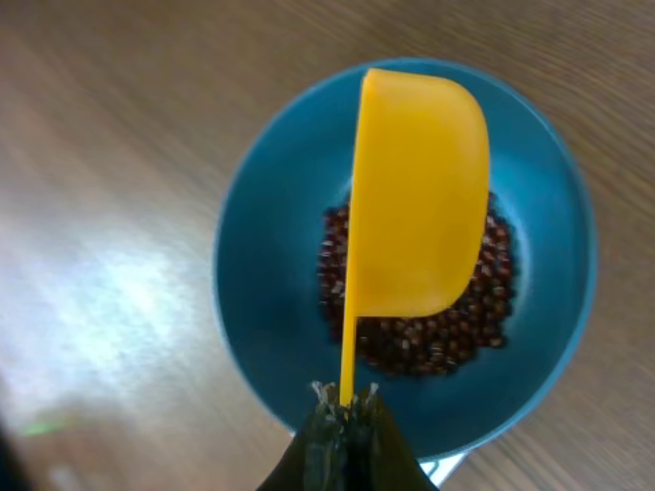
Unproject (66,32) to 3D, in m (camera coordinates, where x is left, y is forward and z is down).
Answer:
(0.281, 0.492, -0.231)

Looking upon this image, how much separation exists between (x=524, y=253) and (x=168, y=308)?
11.09 inches

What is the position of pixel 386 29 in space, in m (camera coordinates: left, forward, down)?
(-0.043, 0.312, -0.154)

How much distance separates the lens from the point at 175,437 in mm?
350

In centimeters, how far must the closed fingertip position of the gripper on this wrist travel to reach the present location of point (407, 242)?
3.8

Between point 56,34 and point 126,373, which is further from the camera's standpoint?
point 56,34

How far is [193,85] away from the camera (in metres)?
0.393

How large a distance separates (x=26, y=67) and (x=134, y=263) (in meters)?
0.302

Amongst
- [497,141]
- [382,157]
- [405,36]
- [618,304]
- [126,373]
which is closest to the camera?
[382,157]

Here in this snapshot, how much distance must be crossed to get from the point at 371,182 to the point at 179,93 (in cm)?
35.5

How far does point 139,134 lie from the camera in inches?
16.36

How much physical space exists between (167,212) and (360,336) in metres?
0.224

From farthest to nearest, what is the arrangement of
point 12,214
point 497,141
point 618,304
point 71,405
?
1. point 12,214
2. point 71,405
3. point 618,304
4. point 497,141

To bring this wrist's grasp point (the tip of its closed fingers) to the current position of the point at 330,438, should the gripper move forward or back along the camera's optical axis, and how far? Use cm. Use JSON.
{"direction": "back", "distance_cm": 2.6}

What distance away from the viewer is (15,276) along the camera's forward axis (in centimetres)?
47.2

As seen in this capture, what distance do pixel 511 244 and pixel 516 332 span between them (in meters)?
0.042

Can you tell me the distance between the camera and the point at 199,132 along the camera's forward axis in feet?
1.252

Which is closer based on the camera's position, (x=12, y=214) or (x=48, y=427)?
(x=48, y=427)

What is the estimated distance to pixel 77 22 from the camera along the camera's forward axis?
1.594 feet

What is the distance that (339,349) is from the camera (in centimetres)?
24.7

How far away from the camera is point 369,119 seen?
9.8 centimetres

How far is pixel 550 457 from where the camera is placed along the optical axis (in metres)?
0.230

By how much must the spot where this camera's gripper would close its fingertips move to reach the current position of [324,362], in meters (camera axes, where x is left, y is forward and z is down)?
(0.007, 0.143, 0.028)

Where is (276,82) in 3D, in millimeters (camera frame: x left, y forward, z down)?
(40, 351, -128)

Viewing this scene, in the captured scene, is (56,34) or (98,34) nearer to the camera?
(98,34)

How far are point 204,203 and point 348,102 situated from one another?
0.191m

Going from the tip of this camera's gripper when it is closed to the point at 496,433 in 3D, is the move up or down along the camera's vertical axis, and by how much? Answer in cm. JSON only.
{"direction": "down", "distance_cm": 3.1}
